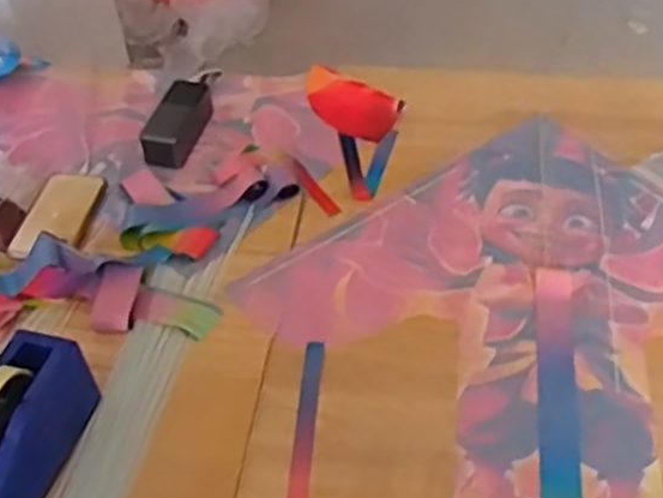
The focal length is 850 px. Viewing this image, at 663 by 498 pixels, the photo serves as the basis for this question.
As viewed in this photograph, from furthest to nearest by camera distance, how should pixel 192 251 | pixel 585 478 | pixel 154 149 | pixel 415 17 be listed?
pixel 415 17 → pixel 154 149 → pixel 192 251 → pixel 585 478

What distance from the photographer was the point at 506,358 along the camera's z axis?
0.889m

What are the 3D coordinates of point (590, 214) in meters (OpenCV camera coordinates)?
(0.318, -0.043, 1.030)

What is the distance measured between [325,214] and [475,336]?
252mm

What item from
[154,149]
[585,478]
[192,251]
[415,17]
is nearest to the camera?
[585,478]

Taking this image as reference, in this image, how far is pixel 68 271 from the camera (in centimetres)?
94.2

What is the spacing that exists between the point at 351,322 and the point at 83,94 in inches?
21.65

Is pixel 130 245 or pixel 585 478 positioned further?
pixel 130 245

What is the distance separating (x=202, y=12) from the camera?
2.197m

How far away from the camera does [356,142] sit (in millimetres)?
1141

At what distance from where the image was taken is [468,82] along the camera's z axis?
125.2 centimetres

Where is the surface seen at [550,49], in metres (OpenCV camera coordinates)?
(0.574, -0.520, 2.196)

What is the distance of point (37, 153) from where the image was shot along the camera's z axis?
3.688 ft

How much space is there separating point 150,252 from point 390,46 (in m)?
1.359

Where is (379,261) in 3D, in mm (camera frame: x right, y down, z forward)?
(57, 14, 997)

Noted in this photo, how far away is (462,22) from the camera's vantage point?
230.9 centimetres

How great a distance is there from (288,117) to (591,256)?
18.07 inches

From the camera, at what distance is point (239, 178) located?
1074 mm

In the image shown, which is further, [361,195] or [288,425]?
[361,195]

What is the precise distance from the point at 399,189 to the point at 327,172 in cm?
10.1

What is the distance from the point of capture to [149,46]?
2.141 m

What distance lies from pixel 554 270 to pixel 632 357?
13.9cm
